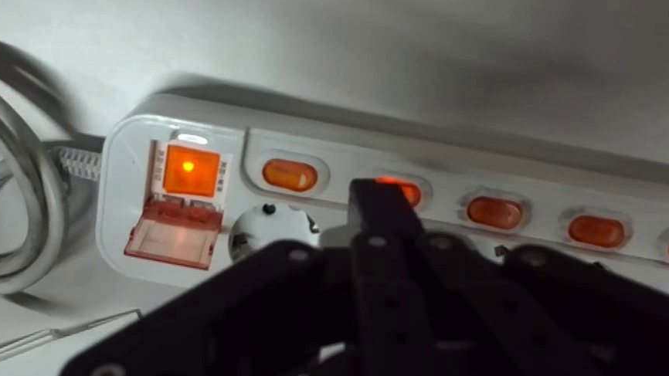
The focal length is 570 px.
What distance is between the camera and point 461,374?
0.094m

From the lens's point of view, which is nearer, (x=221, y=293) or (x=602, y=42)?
(x=221, y=293)

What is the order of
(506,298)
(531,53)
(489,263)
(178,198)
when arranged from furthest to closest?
(531,53)
(178,198)
(489,263)
(506,298)

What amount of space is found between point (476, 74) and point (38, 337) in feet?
0.842

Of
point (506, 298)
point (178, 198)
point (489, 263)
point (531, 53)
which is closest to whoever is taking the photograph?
point (506, 298)

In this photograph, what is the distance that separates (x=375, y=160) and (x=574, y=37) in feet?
0.343

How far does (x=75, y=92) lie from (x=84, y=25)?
0.101 ft

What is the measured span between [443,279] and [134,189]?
0.149m

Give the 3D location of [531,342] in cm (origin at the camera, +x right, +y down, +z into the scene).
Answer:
(3.0, 2.4, 9.4)

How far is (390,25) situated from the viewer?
24.5 centimetres

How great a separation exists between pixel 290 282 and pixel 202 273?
121 mm

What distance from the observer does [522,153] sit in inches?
10.66

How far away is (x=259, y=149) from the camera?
22.4 cm

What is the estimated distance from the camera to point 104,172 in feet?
0.721

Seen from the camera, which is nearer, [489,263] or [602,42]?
[489,263]

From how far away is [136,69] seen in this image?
0.804 ft

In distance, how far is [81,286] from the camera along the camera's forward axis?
11.18 inches

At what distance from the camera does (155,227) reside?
22.4 cm

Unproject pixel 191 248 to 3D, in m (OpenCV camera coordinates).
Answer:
(-0.056, 0.024, 0.219)

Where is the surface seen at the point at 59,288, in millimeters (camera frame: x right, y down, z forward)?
(-142, 52, 283)

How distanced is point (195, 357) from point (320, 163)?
0.143m

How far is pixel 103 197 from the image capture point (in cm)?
22.3

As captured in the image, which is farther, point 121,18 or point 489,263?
point 121,18
